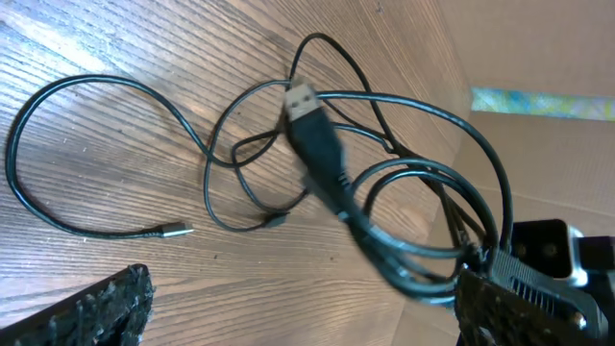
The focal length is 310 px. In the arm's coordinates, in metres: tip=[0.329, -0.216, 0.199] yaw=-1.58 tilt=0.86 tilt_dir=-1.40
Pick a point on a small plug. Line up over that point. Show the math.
Small plug: pixel (173, 229)
Where the gripper would land: (91, 158)
Gap right in the picture ≈ 0.051 m
Gap up in the picture ≈ -0.077 m
Picture right, in the arm's axes = (cos(yaw), sin(yaw)) = (cos(-1.58), sin(-1.58)) = (-0.009, -1.000)
Picture up, in the arm's axes = (-sin(yaw), cos(yaw)) = (1.000, -0.009)
Move = gap right × picture right + gap up × picture up = 0.051 × (-0.009, -1.000) + (-0.077) × (1.000, -0.009) = (-0.077, -0.050) m
New position = tip + move = (0.329, -0.216) + (-0.077, -0.050) = (0.252, -0.266) m
Distance to move = √((-0.077)² + (-0.050)²) = 0.092 m
Lined up before the move (within 0.02 m)? 0.092 ≥ 0.02, so no
